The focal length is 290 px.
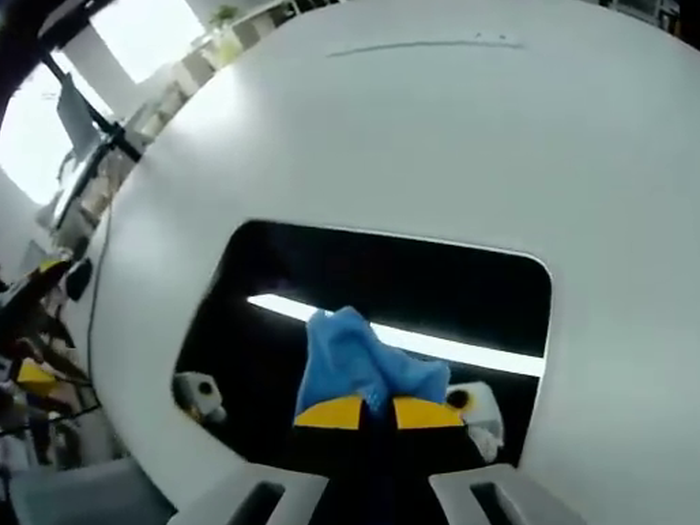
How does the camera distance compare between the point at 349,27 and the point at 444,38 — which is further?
the point at 349,27

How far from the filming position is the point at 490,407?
4.30 inches

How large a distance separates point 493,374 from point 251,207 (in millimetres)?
225

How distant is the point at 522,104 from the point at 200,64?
4920 millimetres

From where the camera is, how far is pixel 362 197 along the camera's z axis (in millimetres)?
200

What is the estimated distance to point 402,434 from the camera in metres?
0.077

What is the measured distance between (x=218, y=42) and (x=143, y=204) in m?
3.952

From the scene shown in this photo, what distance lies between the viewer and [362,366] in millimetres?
113

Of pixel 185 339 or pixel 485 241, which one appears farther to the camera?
pixel 185 339

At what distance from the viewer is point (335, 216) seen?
20.1cm

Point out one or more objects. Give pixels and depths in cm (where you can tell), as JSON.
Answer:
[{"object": "mirror", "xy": [403, 282]}, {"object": "cloth", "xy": [362, 363], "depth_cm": 11.3}]

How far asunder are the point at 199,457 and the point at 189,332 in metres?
0.097

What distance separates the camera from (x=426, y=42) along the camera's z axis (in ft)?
1.011

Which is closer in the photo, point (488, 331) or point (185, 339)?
point (488, 331)

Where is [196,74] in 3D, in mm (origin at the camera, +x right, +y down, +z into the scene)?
(-2407, -2917, 3281)

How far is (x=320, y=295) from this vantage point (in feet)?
0.557

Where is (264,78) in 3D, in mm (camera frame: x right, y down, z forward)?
(-158, -334, 428)

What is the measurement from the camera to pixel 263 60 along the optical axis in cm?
51.5
